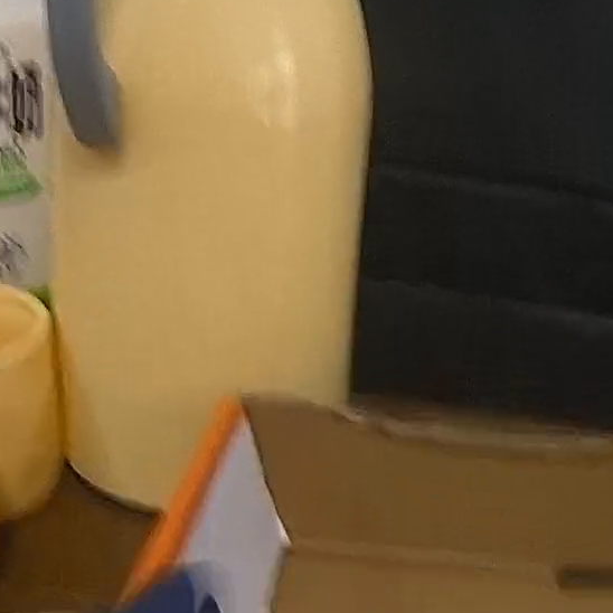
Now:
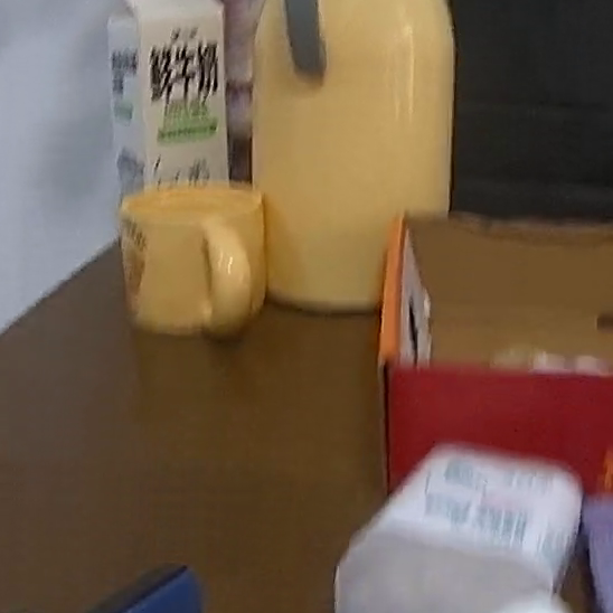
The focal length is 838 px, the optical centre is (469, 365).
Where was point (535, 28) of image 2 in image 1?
[518, 63]
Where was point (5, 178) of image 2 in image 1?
out of view
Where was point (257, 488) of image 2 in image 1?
out of view
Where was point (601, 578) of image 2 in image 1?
out of view
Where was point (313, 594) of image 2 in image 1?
out of view
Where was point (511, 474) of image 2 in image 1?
out of view
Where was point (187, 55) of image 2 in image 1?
out of view
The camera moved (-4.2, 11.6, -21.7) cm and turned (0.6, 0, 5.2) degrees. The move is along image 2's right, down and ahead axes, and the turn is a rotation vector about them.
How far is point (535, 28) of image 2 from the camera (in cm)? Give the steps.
Same point in image 1: (518, 63)
Lens distortion: too large to triangulate
Depth by eye ≈ 62.8 cm
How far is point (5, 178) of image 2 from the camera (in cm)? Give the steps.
Same point in image 1: out of view, so can't triangulate
Depth by eye ≈ 78.5 cm
